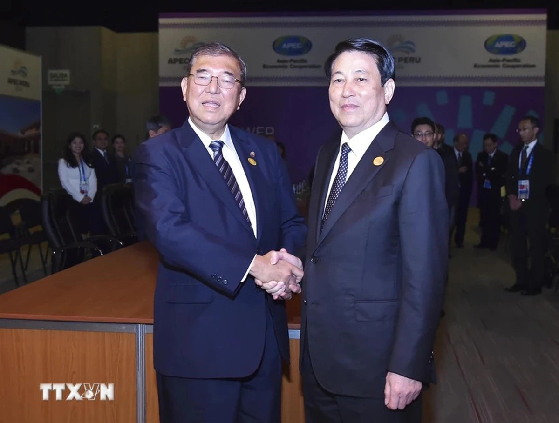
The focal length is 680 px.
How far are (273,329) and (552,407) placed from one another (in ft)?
7.51

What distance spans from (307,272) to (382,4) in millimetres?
12348

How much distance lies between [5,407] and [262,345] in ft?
3.96

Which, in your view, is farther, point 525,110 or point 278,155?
point 525,110

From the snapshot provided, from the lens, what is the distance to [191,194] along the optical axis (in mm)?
1937

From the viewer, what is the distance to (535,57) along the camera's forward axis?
40.5ft

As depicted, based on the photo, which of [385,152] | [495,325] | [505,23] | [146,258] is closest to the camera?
[385,152]

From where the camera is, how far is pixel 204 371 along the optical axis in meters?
1.95

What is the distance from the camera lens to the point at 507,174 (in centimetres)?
664

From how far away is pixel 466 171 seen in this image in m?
9.56

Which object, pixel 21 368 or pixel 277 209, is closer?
pixel 277 209

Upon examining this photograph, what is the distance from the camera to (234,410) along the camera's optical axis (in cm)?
200

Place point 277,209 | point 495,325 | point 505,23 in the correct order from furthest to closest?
point 505,23
point 495,325
point 277,209

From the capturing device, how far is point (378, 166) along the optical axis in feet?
5.84

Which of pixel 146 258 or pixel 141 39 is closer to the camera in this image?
pixel 146 258

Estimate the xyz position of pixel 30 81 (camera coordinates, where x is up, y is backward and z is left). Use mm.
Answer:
(1773, -9328, 3396)

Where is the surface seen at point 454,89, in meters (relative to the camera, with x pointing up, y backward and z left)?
(2.28, -12.77, -3.27)

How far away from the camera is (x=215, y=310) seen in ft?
6.42

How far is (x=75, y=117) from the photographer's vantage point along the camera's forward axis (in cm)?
1436

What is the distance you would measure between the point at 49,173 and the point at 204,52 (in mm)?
12937

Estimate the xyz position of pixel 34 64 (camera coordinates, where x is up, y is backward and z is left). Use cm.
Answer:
(202, -937, 336)

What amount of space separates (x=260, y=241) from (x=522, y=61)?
11.6m

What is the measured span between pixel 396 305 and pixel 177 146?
0.77m
